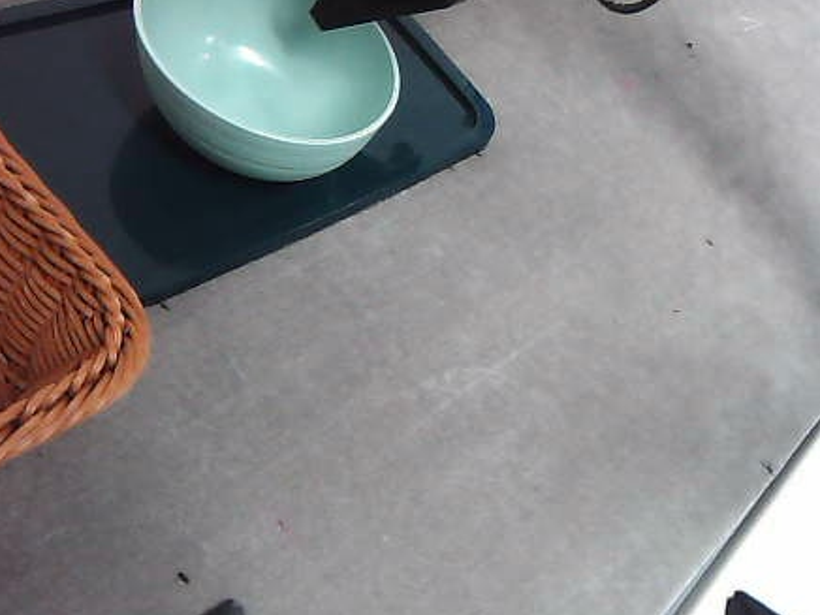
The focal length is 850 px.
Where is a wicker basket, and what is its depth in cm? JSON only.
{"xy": [8, 328], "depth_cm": 32.1}
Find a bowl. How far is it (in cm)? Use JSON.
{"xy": [279, 98], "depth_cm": 45.3}
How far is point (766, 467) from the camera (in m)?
0.490
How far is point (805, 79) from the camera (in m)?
0.723
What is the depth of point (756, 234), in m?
0.592
